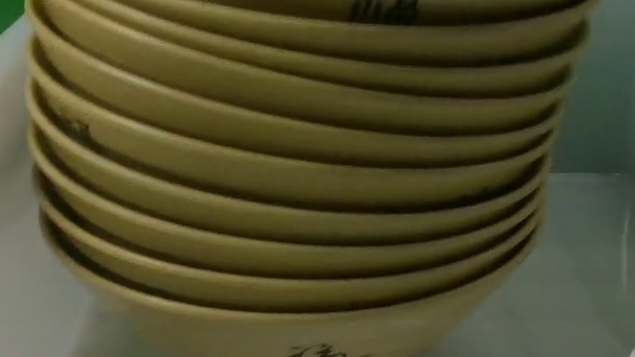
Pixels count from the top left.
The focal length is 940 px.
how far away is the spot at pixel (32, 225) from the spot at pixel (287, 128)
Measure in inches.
5.9 inches.
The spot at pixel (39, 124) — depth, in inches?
13.6 inches.
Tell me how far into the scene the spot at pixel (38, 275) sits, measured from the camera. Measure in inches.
15.6 inches.
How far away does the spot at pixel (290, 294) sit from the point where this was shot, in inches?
12.6 inches.
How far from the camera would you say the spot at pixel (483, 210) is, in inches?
13.1 inches.
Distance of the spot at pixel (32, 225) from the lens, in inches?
15.4 inches.
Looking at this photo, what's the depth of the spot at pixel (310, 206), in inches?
12.3 inches.
